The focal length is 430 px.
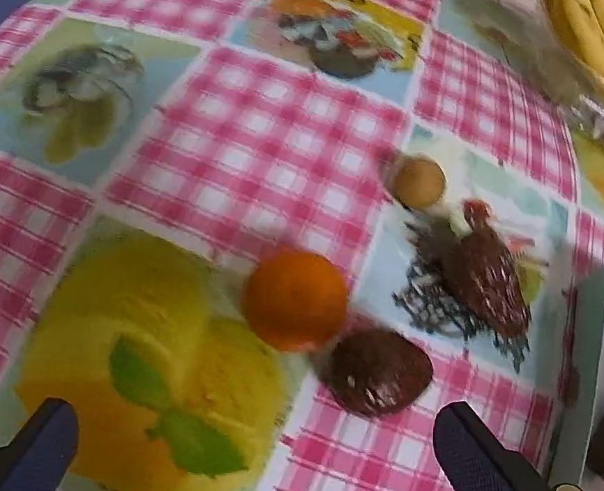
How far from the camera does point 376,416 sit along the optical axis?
14.9cm

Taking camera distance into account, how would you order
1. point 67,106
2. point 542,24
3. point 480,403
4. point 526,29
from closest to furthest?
point 480,403, point 67,106, point 542,24, point 526,29

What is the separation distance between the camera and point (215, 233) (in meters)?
0.186

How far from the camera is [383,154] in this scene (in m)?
0.222

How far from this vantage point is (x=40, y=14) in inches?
9.22

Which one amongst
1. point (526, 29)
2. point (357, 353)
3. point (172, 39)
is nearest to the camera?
point (357, 353)

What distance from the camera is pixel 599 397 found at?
18.4cm

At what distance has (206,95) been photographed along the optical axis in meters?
0.219

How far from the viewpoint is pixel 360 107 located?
0.233m

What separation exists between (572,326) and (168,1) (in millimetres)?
324

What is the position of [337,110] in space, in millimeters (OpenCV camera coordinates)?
(21, -75, 229)

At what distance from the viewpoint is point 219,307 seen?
17.1 centimetres

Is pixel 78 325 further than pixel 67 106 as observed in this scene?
No

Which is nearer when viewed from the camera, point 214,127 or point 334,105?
point 214,127

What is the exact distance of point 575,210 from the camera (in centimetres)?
23.3

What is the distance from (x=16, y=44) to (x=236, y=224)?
20.7 cm

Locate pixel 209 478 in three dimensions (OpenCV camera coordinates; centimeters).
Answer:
(-3.3, 8.7, 14.1)

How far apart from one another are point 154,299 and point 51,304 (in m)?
0.046

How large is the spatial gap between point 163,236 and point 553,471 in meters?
0.216

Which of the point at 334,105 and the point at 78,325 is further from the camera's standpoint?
the point at 334,105

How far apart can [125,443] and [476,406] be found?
0.493 ft

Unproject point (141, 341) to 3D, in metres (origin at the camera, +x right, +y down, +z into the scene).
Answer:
(-0.063, 0.038, 0.159)

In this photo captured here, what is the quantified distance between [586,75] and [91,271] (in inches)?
13.01
